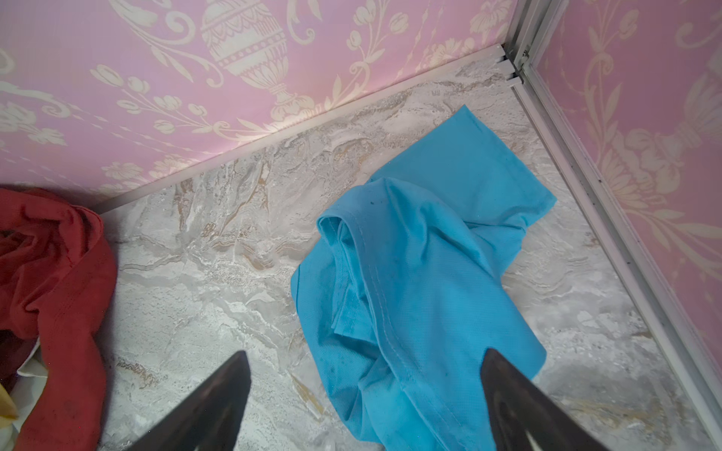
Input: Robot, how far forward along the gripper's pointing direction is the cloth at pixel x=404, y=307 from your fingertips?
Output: Roughly 3.3 in ahead of the tips.
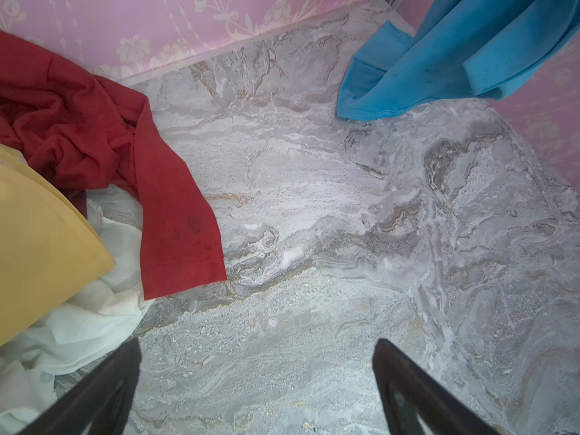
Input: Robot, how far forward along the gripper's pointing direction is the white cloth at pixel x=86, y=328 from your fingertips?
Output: Roughly 4.5 in ahead of the tips.
